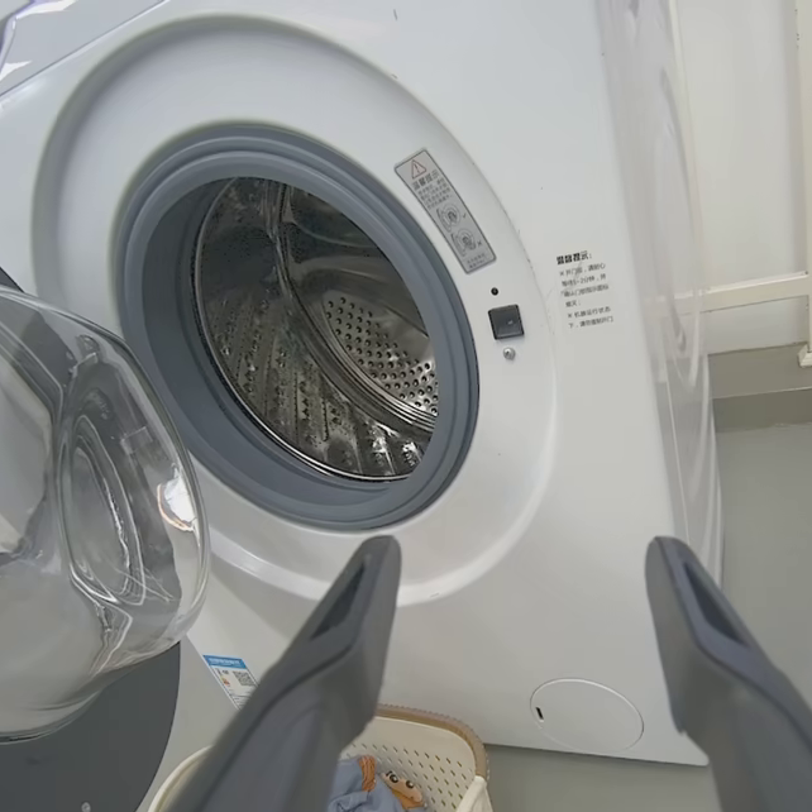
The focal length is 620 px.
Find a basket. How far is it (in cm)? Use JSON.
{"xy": [421, 744], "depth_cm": 56.5}
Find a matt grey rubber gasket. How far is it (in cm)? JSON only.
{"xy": [225, 153], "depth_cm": 42.4}
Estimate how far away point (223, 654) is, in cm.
72.2
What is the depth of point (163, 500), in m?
0.429
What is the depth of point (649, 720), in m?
0.545
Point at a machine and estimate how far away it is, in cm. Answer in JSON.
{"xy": [348, 194], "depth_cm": 41.2}
